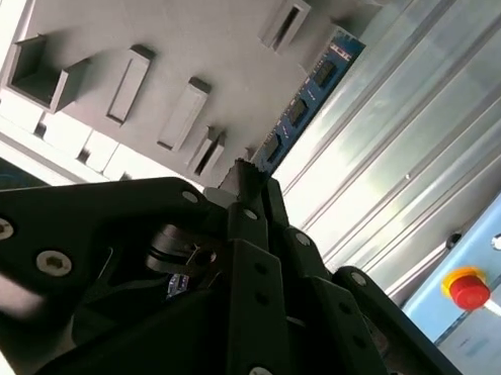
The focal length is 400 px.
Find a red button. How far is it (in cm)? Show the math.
Pixel: (468, 288)
Edge pixels: (456, 280), (482, 306)
Size in the image = sqrt((482 - 456)**2 + (306 - 280)**2) = 37 px
Physical size ~ 2.9 cm
Distance = focal length * physical size / size in the image = 400 * 2.9 / 37 = 31.4 cm
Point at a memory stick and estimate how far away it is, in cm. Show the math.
Pixel: (311, 86)
Edge pixels: (263, 169), (351, 36)
Size in the image = sqrt((351 - 263)**2 + (169 - 36)**2) = 159 px
Physical size ~ 5.9 cm
Distance = focal length * physical size / size in the image = 400 * 5.9 / 159 = 14.8 cm
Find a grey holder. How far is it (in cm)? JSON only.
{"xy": [131, 85], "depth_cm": 29.3}
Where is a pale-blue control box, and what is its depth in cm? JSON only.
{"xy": [498, 334], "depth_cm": 38.5}
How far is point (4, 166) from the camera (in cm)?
124.7
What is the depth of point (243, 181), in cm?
15.1
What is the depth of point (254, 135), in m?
0.32
